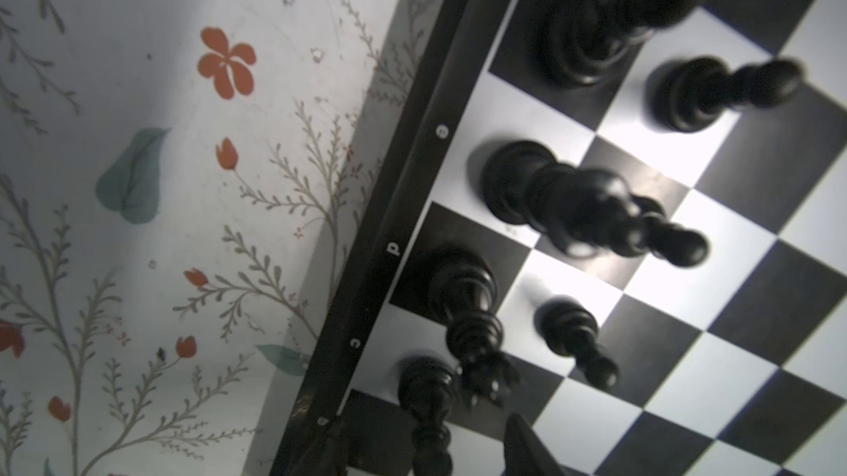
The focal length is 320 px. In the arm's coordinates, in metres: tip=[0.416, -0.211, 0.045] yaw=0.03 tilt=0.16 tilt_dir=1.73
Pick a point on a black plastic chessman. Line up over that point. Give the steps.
Black plastic chessman: pixel (697, 90)
Going straight down, the gripper lands at: (423, 403)
Error right in the image ≈ 0.063 m
Error up in the image ≈ 0.088 m
Image right, in the arm's axes = (cos(yaw), sin(yaw)) = (cos(0.03), sin(0.03)) = (1.000, 0.030)
Image up, in the arm's axes = (-sin(yaw), cos(yaw)) = (-0.030, 1.000)
Move = error right · image right + error up · image up = 0.063 · (1.000, 0.030) + 0.088 · (-0.030, 1.000) = (0.060, 0.090) m
New position = tip + move = (0.416, -0.211) + (0.060, 0.090) = (0.476, -0.121) m
Distance to move = √(0.060² + 0.090²) = 0.108 m
Lined up before the move (within 0.02 m)? 0.108 ≥ 0.02, so no
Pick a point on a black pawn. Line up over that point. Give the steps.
Black pawn: pixel (566, 324)
Going straight down, the gripper lands at: (423, 403)
Error right in the image ≈ 0.042 m
Error up in the image ≈ 0.031 m
Image right, in the arm's axes = (cos(yaw), sin(yaw)) = (cos(0.03), sin(0.03)) = (1.000, 0.030)
Image up, in the arm's axes = (-sin(yaw), cos(yaw)) = (-0.030, 1.000)
Move = error right · image right + error up · image up = 0.042 · (1.000, 0.030) + 0.031 · (-0.030, 1.000) = (0.041, 0.032) m
New position = tip + move = (0.416, -0.211) + (0.041, 0.032) = (0.457, -0.179) m
Distance to move = √(0.041² + 0.032²) = 0.052 m
Lined up before the move (within 0.02 m)? 0.052 ≥ 0.02, so no
